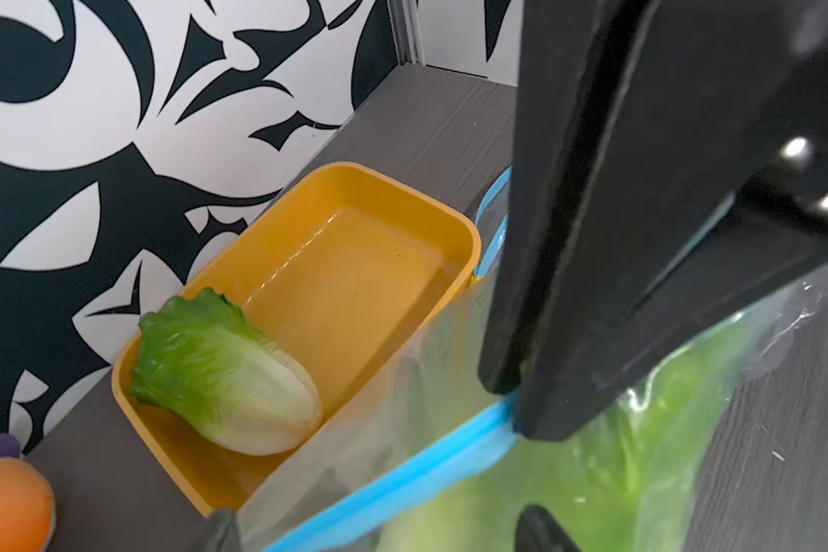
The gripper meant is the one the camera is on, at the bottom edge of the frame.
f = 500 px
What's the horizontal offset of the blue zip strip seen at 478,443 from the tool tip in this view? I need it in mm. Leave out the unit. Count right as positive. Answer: 24
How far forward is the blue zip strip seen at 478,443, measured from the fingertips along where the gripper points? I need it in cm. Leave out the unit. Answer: 1.8
